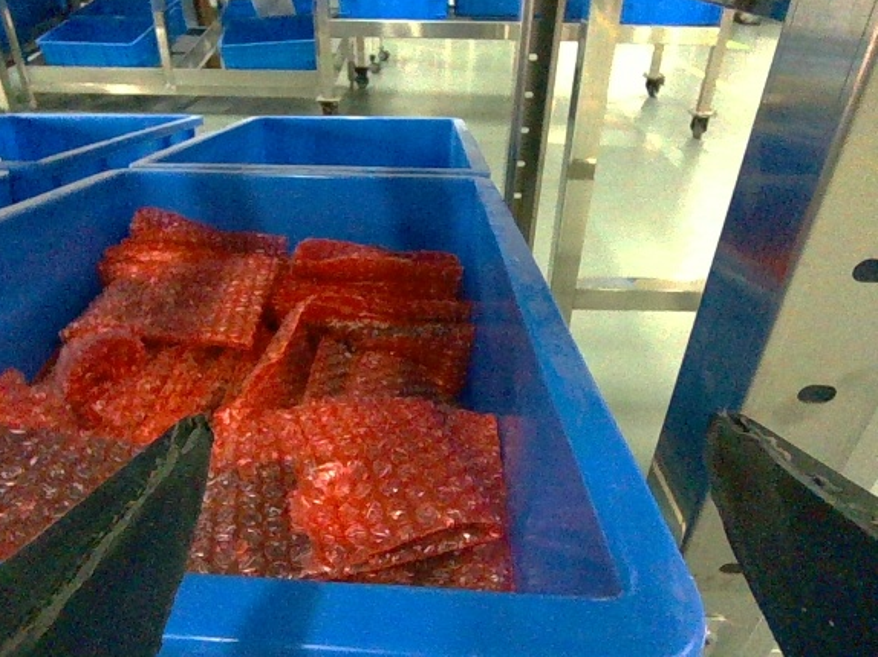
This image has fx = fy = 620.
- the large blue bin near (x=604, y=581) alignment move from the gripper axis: right by 38 millimeters; down by 54 millimeters
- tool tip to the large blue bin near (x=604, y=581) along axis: 13 millimeters
